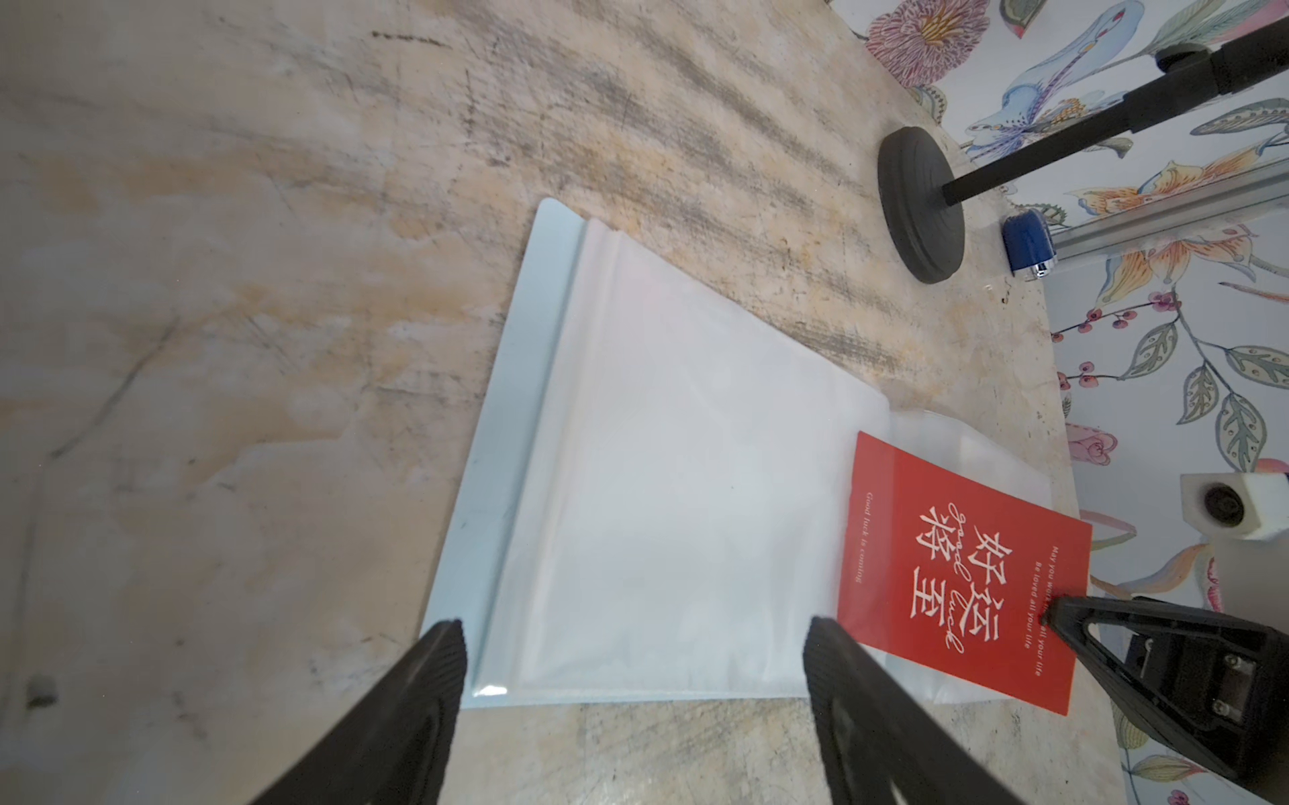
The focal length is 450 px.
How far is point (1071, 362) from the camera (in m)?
0.619
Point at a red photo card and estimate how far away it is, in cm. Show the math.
Location: (960, 560)
Edge pixels: (930, 667), (993, 490)
Apparent size = sqrt((993 - 930)^2 + (667 - 490)^2) = 188 px
Physical size ≈ 9.3 cm
Distance = focal length * physical size / apparent size = 450 * 9.3 / 188 = 22.3 cm
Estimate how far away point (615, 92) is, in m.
0.182
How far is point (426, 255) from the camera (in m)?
0.129
